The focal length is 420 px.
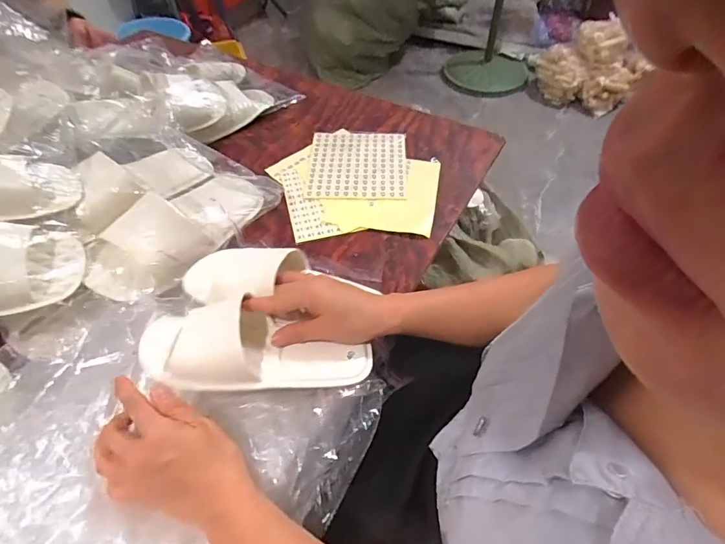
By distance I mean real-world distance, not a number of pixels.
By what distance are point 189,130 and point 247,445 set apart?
518 mm

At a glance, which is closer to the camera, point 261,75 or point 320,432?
point 320,432

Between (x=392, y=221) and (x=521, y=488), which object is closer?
(x=521, y=488)

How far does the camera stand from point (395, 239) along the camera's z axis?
58.3 centimetres

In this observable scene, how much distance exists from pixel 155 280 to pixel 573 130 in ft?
6.620

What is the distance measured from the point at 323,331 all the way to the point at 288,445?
115mm

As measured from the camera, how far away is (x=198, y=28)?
7.209ft

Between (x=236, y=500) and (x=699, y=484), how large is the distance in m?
0.321

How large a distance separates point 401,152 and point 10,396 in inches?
23.53

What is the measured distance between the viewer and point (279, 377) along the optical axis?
40.9 centimetres

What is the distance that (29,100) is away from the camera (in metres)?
0.563

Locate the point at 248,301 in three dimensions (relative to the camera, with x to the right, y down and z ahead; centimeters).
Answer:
(-11.9, 3.1, 43.7)

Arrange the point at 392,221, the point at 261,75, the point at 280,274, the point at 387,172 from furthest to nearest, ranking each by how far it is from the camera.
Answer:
the point at 261,75
the point at 387,172
the point at 392,221
the point at 280,274

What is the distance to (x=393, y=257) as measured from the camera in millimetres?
567

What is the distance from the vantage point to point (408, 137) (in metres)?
0.726

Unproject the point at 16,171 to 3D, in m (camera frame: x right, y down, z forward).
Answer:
(-0.369, -0.107, 0.444)

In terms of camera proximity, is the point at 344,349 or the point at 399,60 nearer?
the point at 344,349

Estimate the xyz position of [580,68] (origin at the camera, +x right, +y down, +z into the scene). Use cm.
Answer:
(101.5, -94.6, 194.2)

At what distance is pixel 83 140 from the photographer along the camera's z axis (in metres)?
0.552

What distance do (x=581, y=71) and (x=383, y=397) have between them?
2.089 m

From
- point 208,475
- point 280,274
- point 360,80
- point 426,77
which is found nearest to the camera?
point 208,475

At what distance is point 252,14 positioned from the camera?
2.489m

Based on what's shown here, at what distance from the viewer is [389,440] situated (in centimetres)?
48.9
